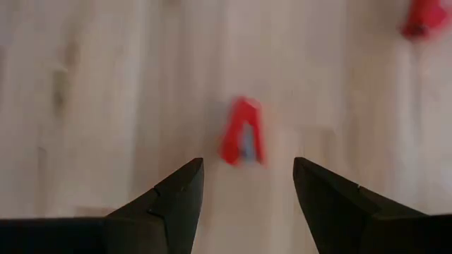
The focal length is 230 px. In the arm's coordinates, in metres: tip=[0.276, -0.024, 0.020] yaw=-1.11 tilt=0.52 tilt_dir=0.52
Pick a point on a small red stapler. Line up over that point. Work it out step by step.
Small red stapler: pixel (241, 141)
Where the gripper would land: (249, 164)
Error right in the image ≈ -0.004 m
Error up in the image ≈ 0.014 m
Image right, in the arm's axes = (cos(yaw), sin(yaw)) = (cos(-1.11), sin(-1.11)) = (0.445, -0.896)
Image up, in the arm's axes = (-sin(yaw), cos(yaw)) = (0.896, 0.445)
Move = error right · image right + error up · image up = -0.004 · (0.445, -0.896) + 0.014 · (0.896, 0.445) = (0.011, 0.010) m
New position = tip + move = (0.276, -0.024) + (0.011, 0.010) = (0.287, -0.014) m
Length of the move = √(0.011² + 0.010²) = 0.015 m
Lined up already (within 0.02 m)? 0.015 < 0.02, so yes
